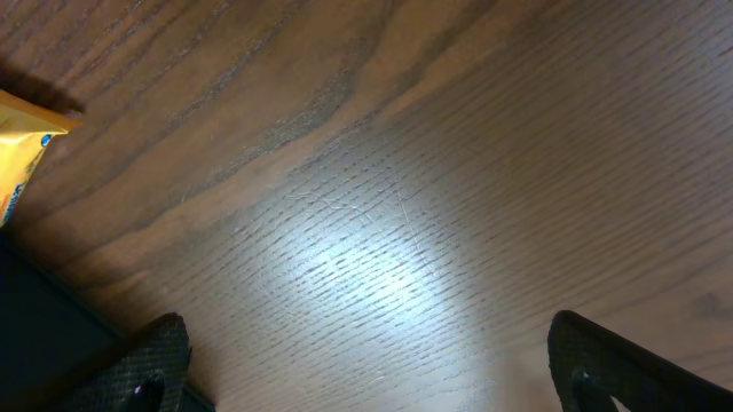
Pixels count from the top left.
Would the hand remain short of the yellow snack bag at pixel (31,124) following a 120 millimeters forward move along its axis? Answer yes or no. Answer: No
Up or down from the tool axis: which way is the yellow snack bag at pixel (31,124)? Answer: In the gripper's frame, the vertical direction toward the yellow snack bag at pixel (31,124) is up.
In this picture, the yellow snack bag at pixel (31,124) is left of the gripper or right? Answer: For the yellow snack bag at pixel (31,124), it's left.
